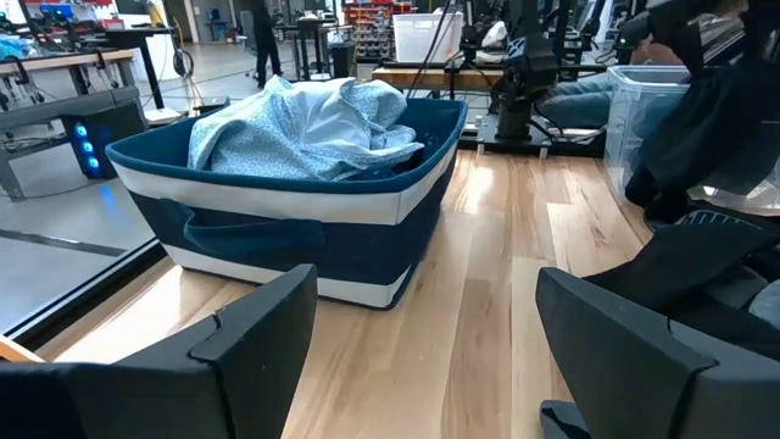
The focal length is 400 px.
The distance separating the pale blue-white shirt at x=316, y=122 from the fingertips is 299 mm.
